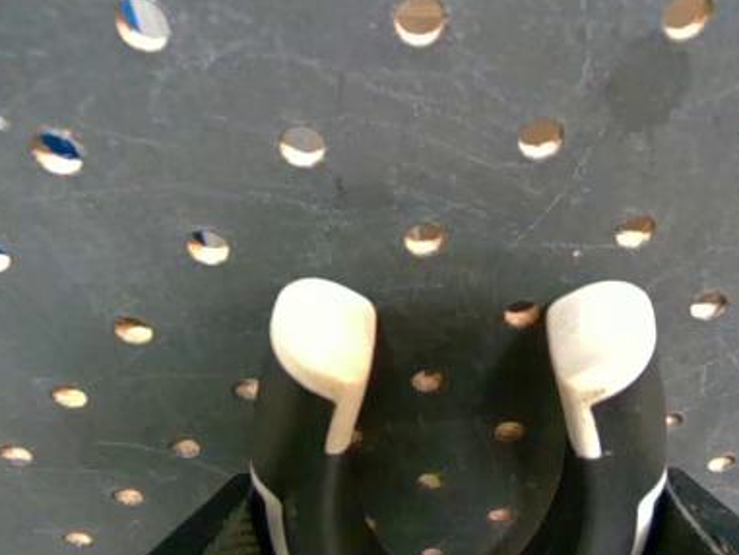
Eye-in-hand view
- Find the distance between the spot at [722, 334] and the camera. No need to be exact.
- The depth is 0.09 m.
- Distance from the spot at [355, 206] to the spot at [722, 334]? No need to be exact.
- Looks like 0.06 m.
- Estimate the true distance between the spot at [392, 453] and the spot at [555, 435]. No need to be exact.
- ~0.03 m
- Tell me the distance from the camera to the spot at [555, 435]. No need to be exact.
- Approximately 0.10 m.
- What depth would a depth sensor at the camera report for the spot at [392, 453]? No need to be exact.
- 0.10 m, roughly.
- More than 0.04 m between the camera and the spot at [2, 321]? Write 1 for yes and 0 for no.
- 1
